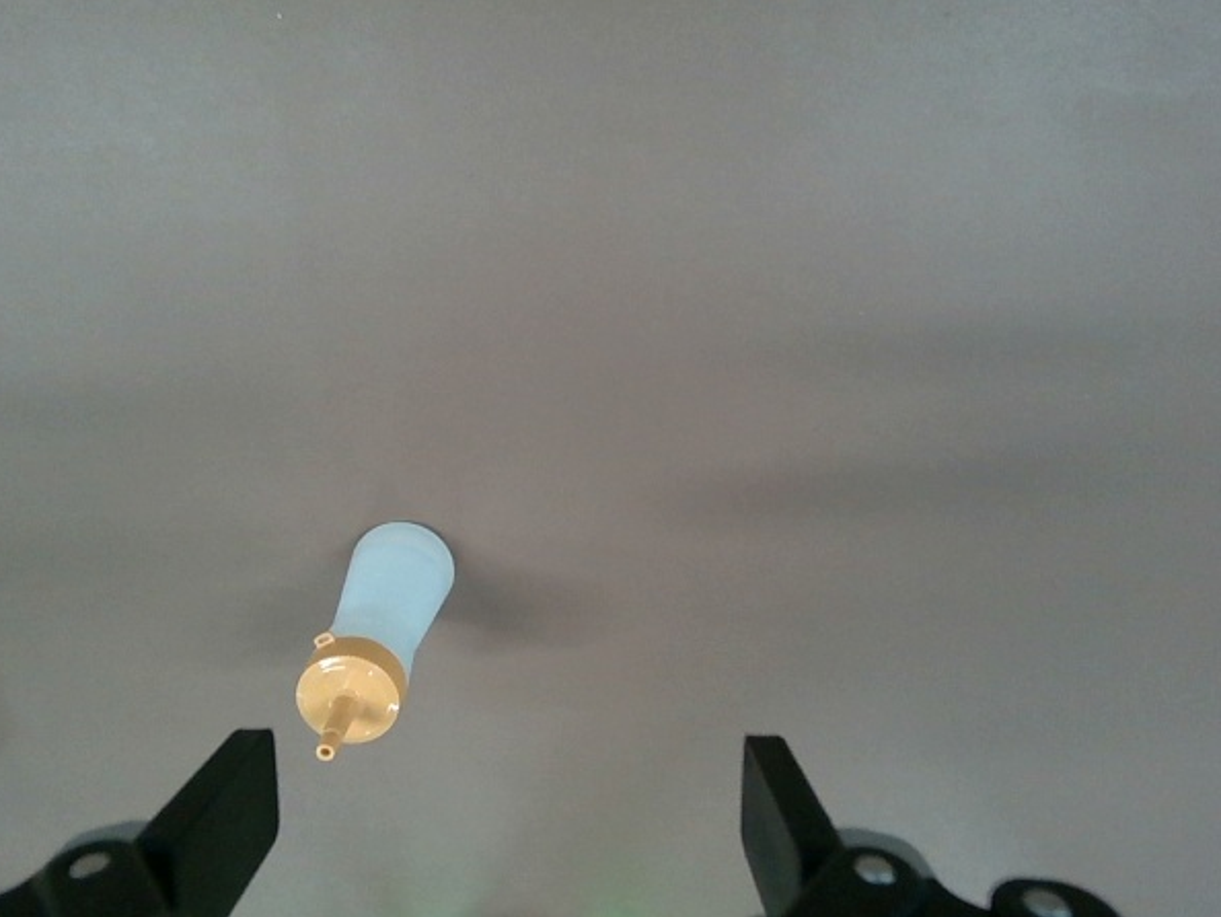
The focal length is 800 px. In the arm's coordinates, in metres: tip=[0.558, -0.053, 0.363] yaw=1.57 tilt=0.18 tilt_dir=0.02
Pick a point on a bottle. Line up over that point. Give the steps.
Bottle: at (401, 570)
Where the gripper would land: (543, 390)
Error right in the image ≈ -0.088 m
Error up in the image ≈ -0.100 m
Image right, in the arm's axes = (cos(yaw), sin(yaw)) = (cos(1.57), sin(1.57)) = (0.001, 1.000)
Image up, in the arm's axes = (-sin(yaw), cos(yaw)) = (-1.000, 0.001)
Move = error right * image right + error up * image up = -0.088 * (0.001, 1.000) + (-0.100) * (-1.000, 0.001) = (0.100, -0.088) m
Target = tip + move = (0.558, -0.053) + (0.100, -0.088) = (0.658, -0.141) m
Length of the move = sqrt(0.100^2 + (-0.088)^2) = 0.133 m
Lined up to begin with (within 0.02 m)? 0.133 >= 0.02, so no
